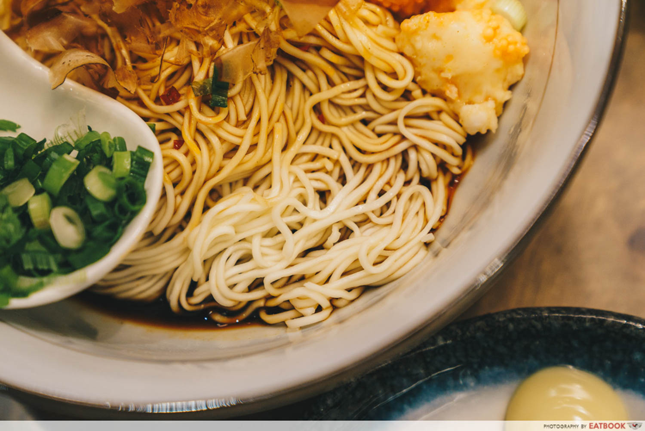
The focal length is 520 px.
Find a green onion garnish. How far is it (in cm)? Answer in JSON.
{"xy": [67, 227], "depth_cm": 14.4}
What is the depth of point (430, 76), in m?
0.170
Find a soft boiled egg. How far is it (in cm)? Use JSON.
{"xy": [565, 397], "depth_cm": 16.1}
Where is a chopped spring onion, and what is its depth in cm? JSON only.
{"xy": [212, 90], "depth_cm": 17.0}
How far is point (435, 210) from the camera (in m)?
0.171
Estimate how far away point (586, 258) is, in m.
0.185
